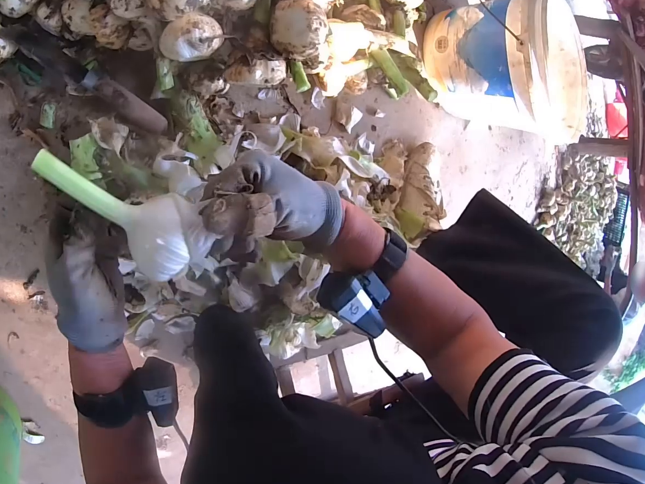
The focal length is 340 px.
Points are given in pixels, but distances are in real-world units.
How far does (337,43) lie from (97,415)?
45.4 cm

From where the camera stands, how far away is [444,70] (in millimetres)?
517

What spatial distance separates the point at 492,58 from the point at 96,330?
1.993ft

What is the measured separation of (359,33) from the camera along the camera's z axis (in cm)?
33.6

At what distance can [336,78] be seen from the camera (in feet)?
1.266

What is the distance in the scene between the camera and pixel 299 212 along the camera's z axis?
0.241 meters

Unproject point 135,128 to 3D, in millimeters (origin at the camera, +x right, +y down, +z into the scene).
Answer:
(-211, -132, 329)

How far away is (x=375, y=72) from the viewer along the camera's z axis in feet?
1.428

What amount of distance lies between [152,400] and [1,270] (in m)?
0.292

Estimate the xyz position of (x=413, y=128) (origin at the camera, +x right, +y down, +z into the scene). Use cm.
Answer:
(17.3, -20.2, 58.2)

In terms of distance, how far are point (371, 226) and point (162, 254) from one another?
0.560ft

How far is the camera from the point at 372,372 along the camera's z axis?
75.5cm

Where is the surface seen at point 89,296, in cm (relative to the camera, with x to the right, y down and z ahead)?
(-17.1, 4.3, 20.6)

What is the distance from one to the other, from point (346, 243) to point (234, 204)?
11.1 centimetres

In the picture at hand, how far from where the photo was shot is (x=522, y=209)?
37.28 inches

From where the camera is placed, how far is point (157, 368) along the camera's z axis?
0.849 feet

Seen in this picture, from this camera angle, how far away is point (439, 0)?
0.521 meters
